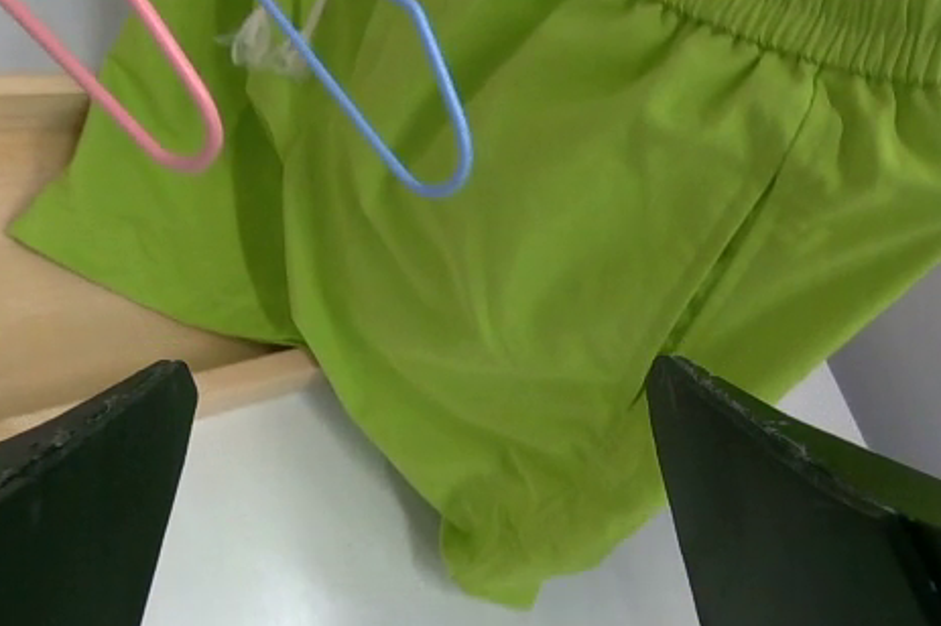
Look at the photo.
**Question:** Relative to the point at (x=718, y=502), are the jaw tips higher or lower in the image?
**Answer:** higher

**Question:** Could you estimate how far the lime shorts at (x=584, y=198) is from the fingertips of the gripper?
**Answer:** 0.185 meters

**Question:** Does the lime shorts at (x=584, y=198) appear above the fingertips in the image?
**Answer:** yes

